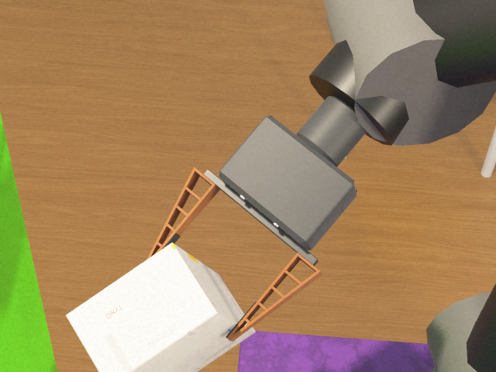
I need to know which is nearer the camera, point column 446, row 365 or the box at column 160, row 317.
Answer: The box at column 160, row 317
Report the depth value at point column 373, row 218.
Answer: 2.39 m
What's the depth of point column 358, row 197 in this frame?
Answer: 2.43 m
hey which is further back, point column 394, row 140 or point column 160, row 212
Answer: Point column 160, row 212
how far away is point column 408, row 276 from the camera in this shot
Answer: 2.27 m
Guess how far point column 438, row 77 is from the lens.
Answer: 0.70 m
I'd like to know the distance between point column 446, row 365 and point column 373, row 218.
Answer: 1.51 m
